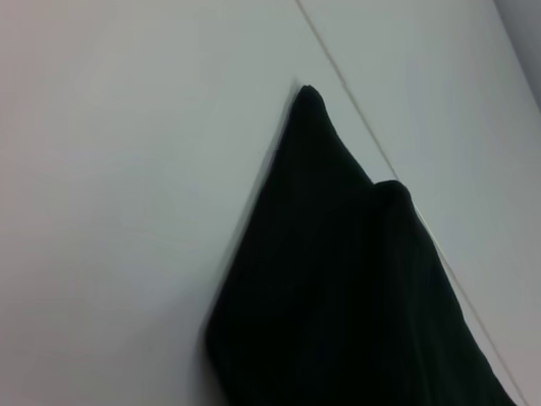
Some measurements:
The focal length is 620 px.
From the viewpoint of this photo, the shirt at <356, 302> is 268 mm away.
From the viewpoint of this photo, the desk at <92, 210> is 167 mm away.
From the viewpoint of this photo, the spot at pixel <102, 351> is 161 mm away.
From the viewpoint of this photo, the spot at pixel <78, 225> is 162 mm away.
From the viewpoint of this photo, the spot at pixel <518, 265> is 550 mm away.
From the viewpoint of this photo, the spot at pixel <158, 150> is 196 mm away.
